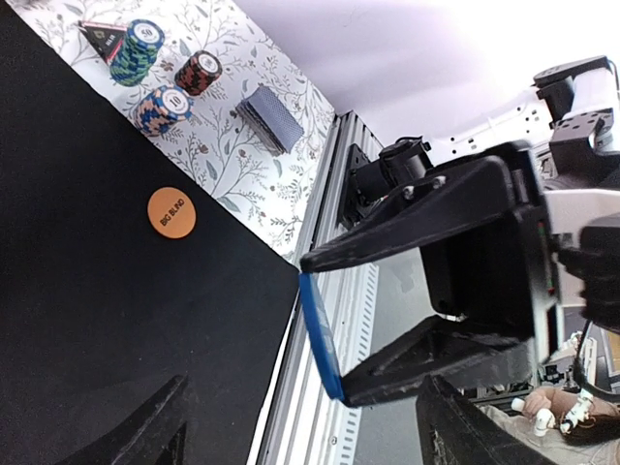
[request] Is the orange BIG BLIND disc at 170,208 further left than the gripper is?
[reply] Yes
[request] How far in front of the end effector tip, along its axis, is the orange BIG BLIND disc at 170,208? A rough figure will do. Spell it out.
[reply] Two hundred millimetres
